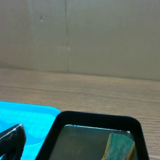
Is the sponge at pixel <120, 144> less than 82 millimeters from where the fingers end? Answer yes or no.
No.
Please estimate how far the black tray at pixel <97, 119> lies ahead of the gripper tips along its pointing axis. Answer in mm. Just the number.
198
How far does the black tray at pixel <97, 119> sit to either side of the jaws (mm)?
7 to the right
